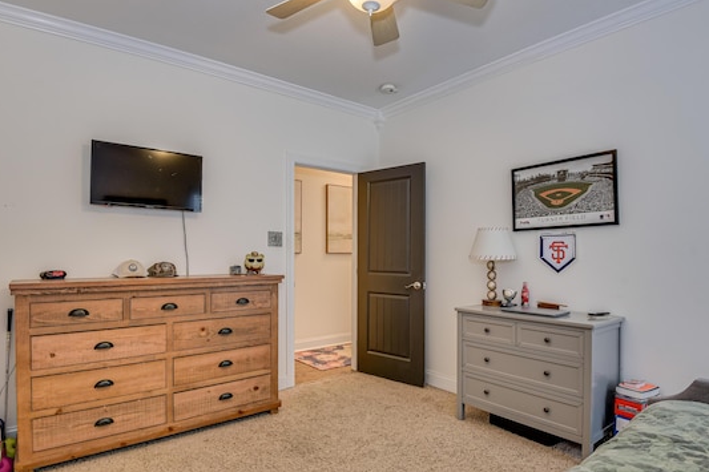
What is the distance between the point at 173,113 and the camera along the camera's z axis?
3269 mm

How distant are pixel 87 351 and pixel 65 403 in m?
0.29

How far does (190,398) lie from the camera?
2735mm

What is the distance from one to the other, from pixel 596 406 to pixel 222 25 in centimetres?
332

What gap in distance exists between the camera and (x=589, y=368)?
8.03 ft

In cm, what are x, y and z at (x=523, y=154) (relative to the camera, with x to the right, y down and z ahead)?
(129, -62, 336)

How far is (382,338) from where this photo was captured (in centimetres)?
414

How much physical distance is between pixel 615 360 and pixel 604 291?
0.44 meters

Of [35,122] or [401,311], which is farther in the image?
[401,311]

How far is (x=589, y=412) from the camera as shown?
2428 millimetres

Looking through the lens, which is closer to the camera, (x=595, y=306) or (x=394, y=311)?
(x=595, y=306)

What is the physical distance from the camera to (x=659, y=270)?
103 inches

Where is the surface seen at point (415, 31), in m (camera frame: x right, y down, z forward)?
(0.41, -1.38, 2.96)

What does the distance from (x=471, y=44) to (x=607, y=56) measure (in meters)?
0.88

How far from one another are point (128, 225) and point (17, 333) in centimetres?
103

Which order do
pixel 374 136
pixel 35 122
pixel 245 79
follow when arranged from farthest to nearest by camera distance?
pixel 374 136 > pixel 245 79 > pixel 35 122

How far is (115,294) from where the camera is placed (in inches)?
97.9

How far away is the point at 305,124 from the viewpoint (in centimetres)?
403

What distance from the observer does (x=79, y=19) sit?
278 centimetres

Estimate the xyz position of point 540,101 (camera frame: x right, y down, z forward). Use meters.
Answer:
(1.38, -0.99, 3.26)

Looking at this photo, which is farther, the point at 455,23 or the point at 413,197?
the point at 413,197

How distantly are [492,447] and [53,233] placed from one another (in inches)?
123

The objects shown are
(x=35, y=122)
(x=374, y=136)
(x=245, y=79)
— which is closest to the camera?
(x=35, y=122)
